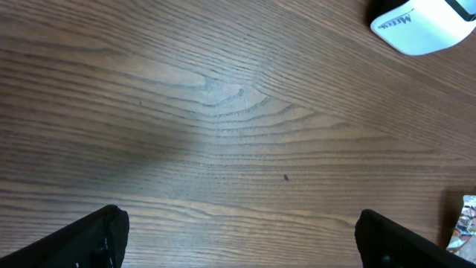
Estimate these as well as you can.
Along the gripper's forward direction, how far do the fingertips have left to the white scanner? (in mm) Tell me briefly.
Answer:
202 millimeters from the fingertips.
Is the white scanner on the left or right of the gripper as seen in the photo? Tell me briefly.
Answer:
My answer: right.
